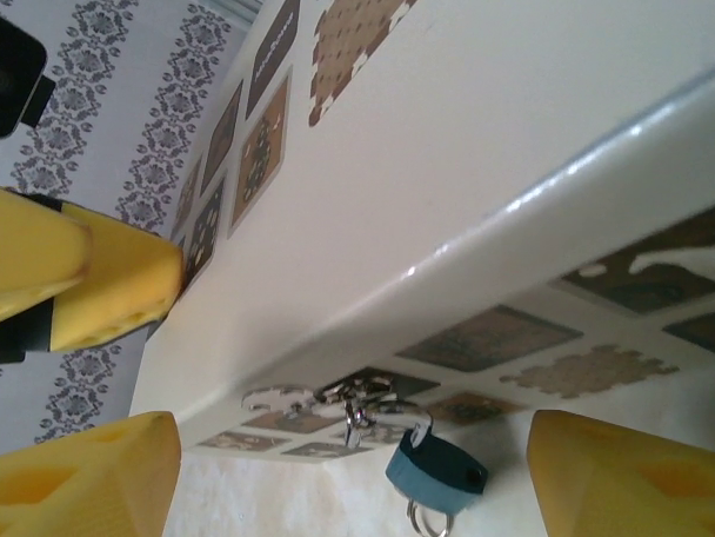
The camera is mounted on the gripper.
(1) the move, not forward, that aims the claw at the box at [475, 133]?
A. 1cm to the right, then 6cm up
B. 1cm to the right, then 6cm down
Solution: A.
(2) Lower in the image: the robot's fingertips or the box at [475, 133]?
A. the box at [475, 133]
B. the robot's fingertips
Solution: B.
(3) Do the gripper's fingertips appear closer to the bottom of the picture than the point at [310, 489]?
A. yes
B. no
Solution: B.
